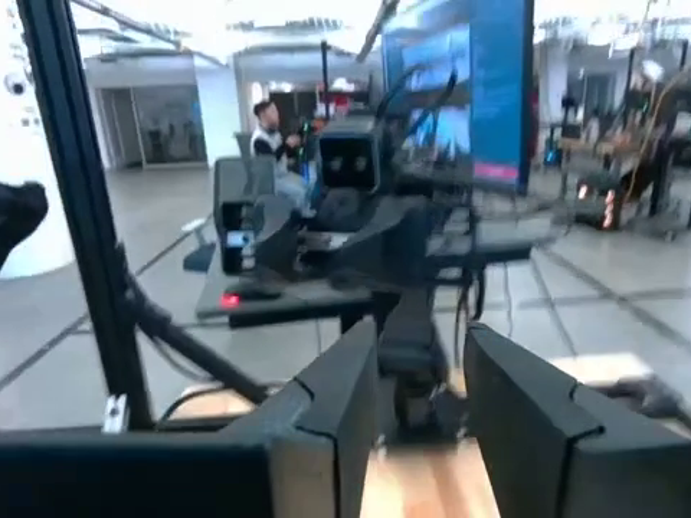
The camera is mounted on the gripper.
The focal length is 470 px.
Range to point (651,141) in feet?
about 13.8ft
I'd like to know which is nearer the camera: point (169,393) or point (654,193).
point (169,393)
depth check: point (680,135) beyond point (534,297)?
yes
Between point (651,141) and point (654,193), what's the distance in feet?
about 1.6ft
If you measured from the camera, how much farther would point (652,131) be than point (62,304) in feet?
about 3.1ft
